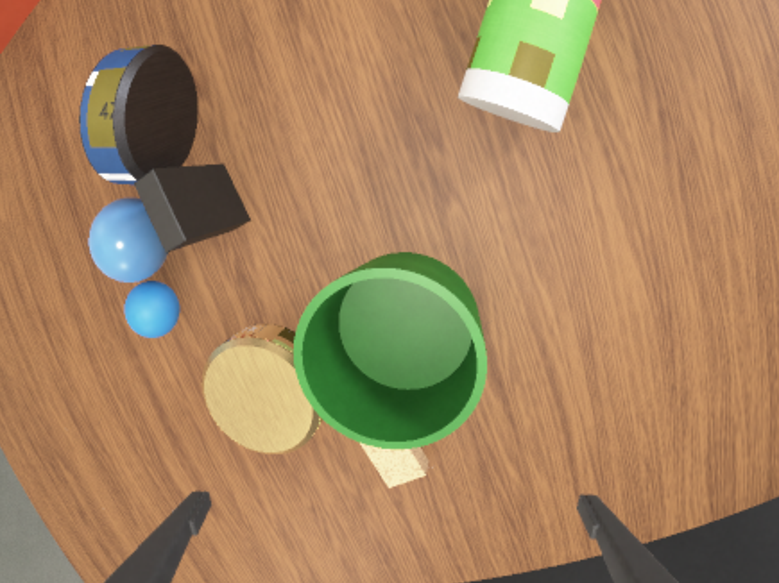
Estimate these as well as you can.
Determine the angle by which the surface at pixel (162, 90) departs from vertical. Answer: 0 deg
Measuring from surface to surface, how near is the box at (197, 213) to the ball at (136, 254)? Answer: 3 cm
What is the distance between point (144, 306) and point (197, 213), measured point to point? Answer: 9 cm
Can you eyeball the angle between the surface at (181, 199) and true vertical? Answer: 0 deg
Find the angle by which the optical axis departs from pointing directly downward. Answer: 18 deg
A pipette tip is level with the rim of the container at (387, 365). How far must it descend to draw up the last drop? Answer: 6 cm
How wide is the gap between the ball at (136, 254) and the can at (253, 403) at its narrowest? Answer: 7 cm
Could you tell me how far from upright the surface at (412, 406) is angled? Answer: 4 deg
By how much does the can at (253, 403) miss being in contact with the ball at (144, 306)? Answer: 4 cm
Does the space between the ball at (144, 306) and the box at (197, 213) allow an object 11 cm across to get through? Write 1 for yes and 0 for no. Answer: 0
